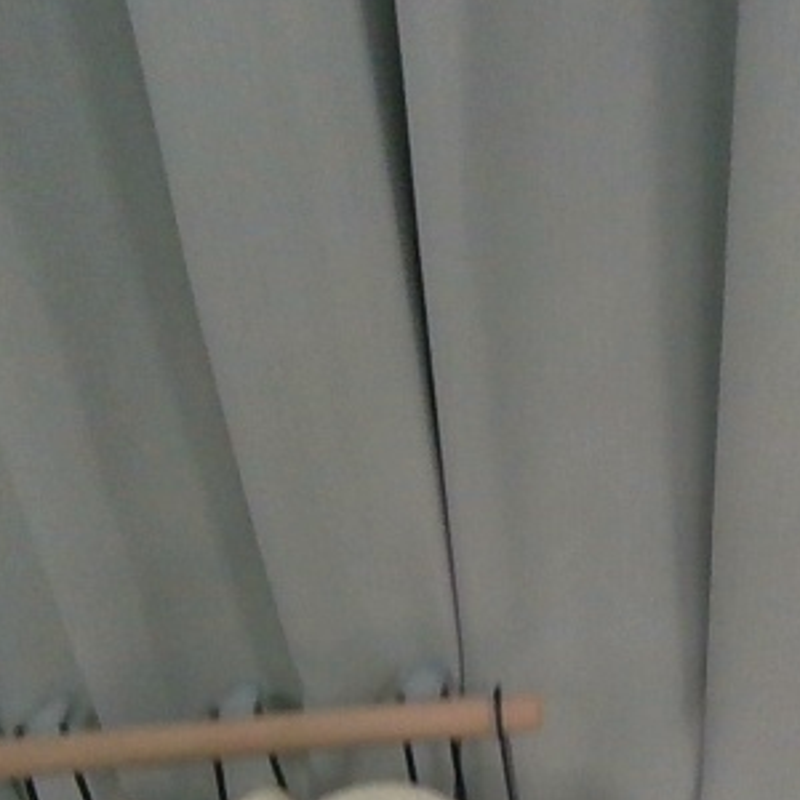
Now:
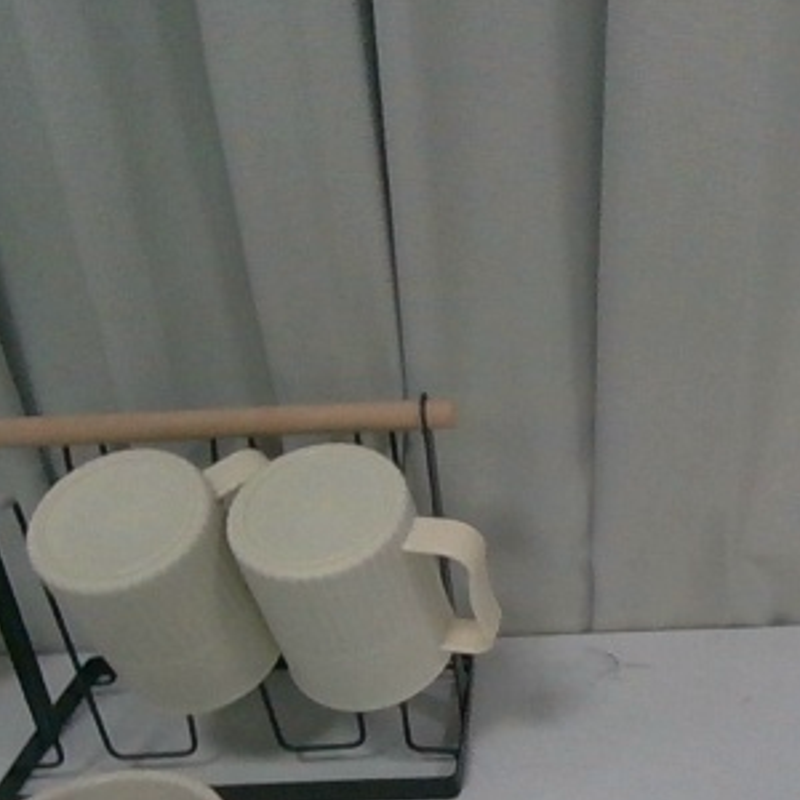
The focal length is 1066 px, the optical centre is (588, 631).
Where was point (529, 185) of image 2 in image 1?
[625, 392]
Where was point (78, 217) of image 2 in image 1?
[18, 471]
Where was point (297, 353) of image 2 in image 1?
[319, 617]
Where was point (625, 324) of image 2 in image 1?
[752, 557]
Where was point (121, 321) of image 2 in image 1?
[83, 592]
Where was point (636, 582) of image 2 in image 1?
out of view
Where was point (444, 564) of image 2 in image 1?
out of view
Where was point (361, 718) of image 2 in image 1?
out of view
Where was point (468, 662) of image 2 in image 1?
out of view
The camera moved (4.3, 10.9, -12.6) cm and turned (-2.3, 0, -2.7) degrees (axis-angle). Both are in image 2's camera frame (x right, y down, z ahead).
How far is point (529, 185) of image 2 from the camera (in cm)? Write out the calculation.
Same point in image 1: (625, 392)
Lens distortion: small
Without the rotation = (625, 392) rotated by (2.3, 0, 2.7) degrees = (638, 349)
Shift in y = 349 - 185 = 164 px
Pixels from centre = 349 - 631 = -282 px
Depth = (focal length * move down - pixels from centre * move ahead) / shift = (1066 * 10.9 - (-282) * (-12.6)) / 164 = (11619.4 - 3553.2) / 164 = 8066.2 / 164 = 49.2 cm
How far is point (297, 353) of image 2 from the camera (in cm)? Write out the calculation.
Same point in image 1: (319, 617)
Lens distortion: small
Without the rotation = (319, 617) rotated by (2.3, 0, 2.7) degrees = (321, 561)
Shift in y = 561 - 353 = 208 px
Pixels from centre = 561 - 631 = -70 px
Depth = (focal length * move down - pixels from centre * move ahead) / shift = (1066 * 10.9 - (-70) * (-12.6)) / 208 = (11619.4 - 882) / 208 = 10737.4 / 208 = 51.6 cm
